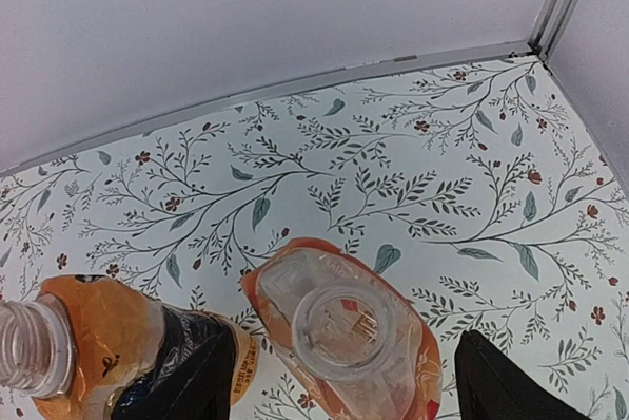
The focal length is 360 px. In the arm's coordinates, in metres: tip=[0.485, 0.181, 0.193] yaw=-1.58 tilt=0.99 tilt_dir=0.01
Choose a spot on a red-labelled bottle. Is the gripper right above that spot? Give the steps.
Red-labelled bottle: at (348, 335)
Spot straight below the gripper: (347, 356)
Gap right in the picture ≈ 0.001 m
Gap up in the picture ≈ 0.009 m
Picture right, in the arm's axes = (cos(yaw), sin(yaw)) = (cos(-1.58), sin(-1.58)) = (-0.009, -1.000)
Picture up, in the arm's axes = (-sin(yaw), cos(yaw)) = (1.000, -0.009)
Move = gap right × picture right + gap up × picture up = 0.001 × (-0.009, -1.000) + 0.009 × (1.000, -0.009) = (0.009, -0.001) m
Goal = tip + move = (0.485, 0.181) + (0.009, -0.001) = (0.494, 0.180) m
Length of the move = √(0.009² + (-0.001)²) = 0.009 m
Lined up (within 0.02 m)? 0.009 < 0.02, so yes
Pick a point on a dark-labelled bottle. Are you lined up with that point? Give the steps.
Dark-labelled bottle: at (126, 361)
Spot straight below the gripper: (347, 356)
Gap right in the picture ≈ -0.074 m
Gap up in the picture ≈ -0.009 m
Picture right, in the arm's axes = (cos(yaw), sin(yaw)) = (cos(-1.58), sin(-1.58)) = (-0.009, -1.000)
Picture up, in the arm's axes = (-sin(yaw), cos(yaw)) = (1.000, -0.009)
Move = gap right × picture right + gap up × picture up = -0.074 × (-0.009, -1.000) + (-0.009) × (1.000, -0.009) = (-0.008, 0.074) m
Goal = tip + move = (0.485, 0.181) + (-0.008, 0.074) = (0.477, 0.255) m
Length of the move = √((-0.008)² + 0.074²) = 0.074 m
Lined up (within 0.02 m)? 0.074 ≥ 0.02, so no
